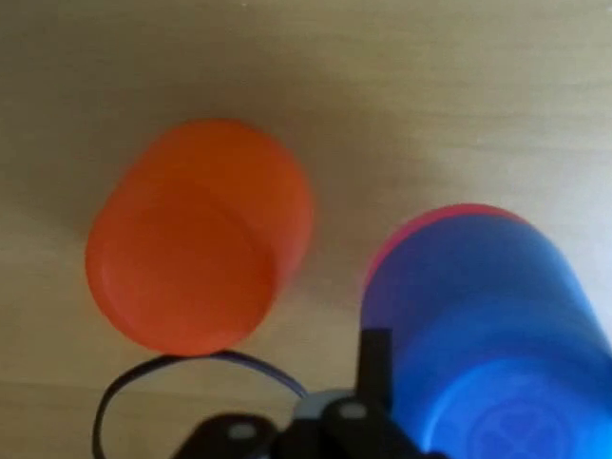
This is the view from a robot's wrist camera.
**Question:** If the blue plastic cup at (514, 400) and the orange cup at (198, 243) were packed into a tray keeping their left-to-right order from the photo, which end would the orange cup at (198, 243) go in, right or left?
**Answer:** Left

**Question:** With x increasing rightward, is the step dx from the blue plastic cup at (514, 400) to the image centre positive?
**Answer:** No

